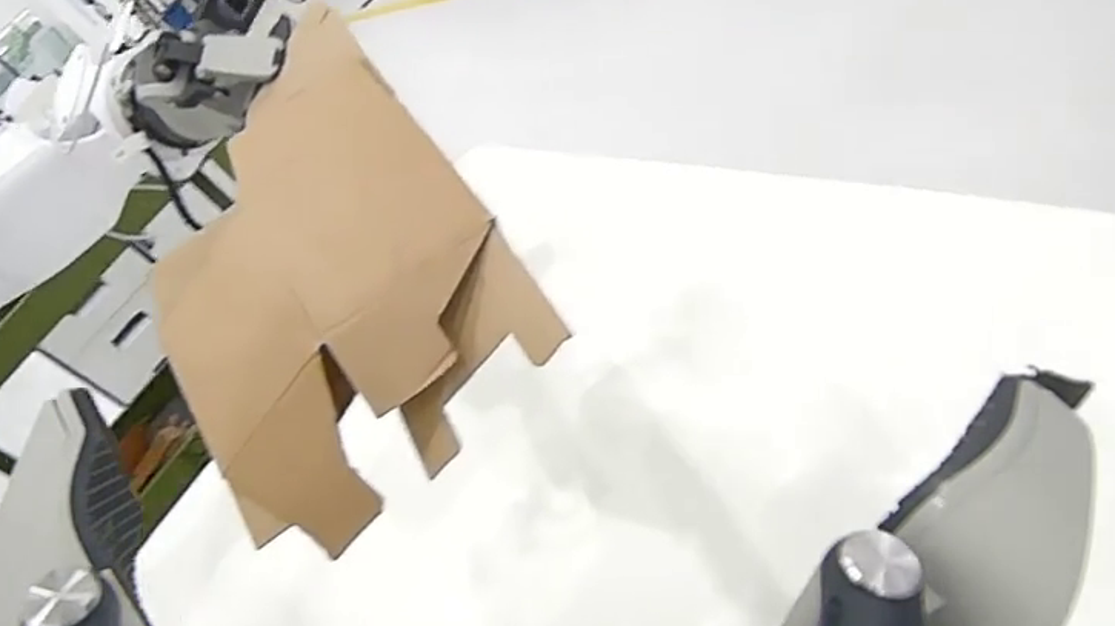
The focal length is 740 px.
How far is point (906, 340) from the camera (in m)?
0.377
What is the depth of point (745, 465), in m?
0.393
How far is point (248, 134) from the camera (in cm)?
33.3
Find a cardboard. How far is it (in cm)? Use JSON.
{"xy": [357, 265], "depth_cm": 29.1}
